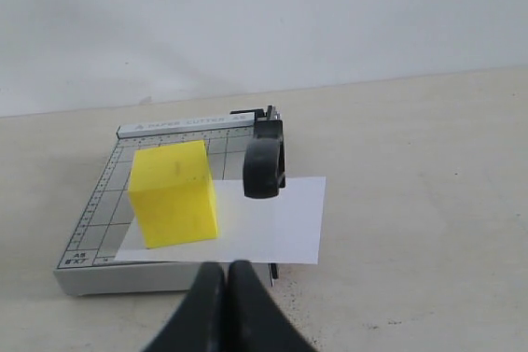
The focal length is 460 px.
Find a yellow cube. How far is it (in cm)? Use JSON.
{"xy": [170, 190], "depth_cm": 34.5}
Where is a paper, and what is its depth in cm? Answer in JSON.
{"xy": [271, 230], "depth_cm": 37.5}
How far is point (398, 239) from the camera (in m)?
0.397
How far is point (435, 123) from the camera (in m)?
0.531
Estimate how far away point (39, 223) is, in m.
0.494
